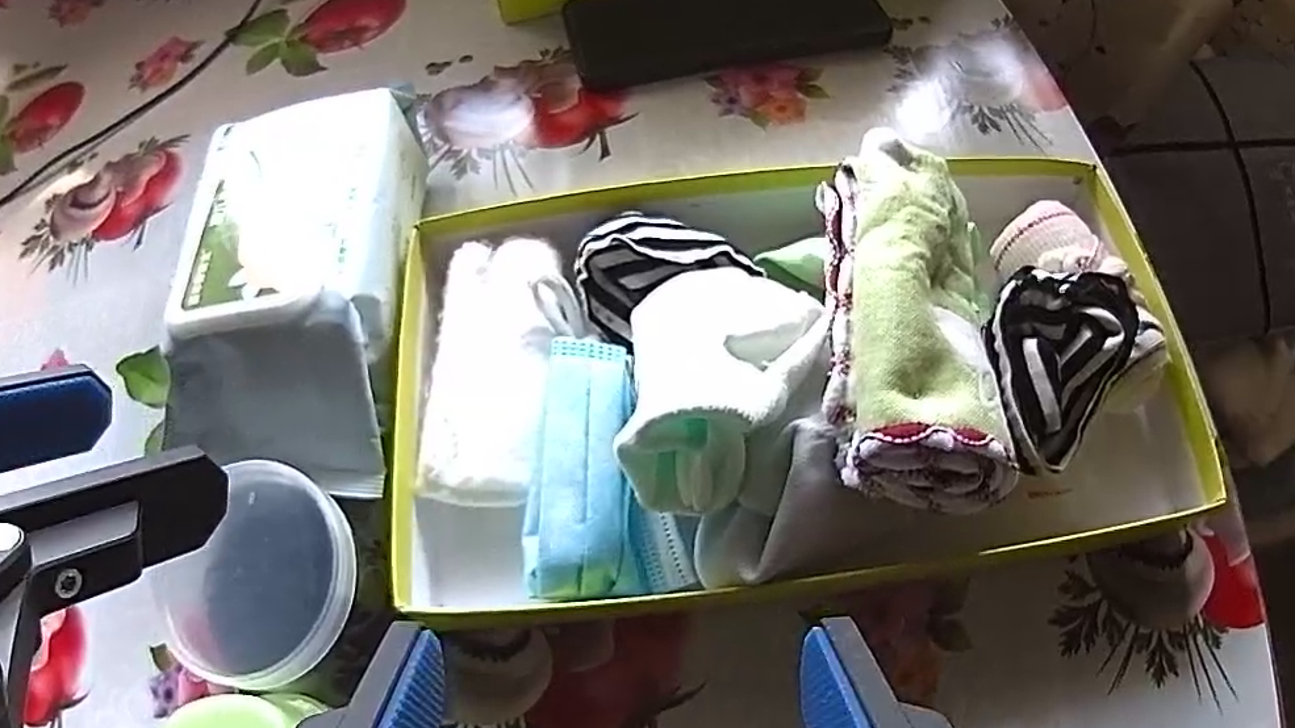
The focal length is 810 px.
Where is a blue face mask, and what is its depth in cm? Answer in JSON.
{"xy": [580, 482], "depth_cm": 24.7}
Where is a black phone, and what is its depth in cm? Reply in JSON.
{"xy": [722, 21], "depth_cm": 37.2}
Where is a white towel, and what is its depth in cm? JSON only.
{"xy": [467, 377], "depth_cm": 27.8}
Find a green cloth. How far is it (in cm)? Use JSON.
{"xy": [915, 325], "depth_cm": 20.6}
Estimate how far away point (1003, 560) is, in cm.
22.9
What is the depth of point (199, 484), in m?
0.13
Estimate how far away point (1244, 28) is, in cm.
55.8
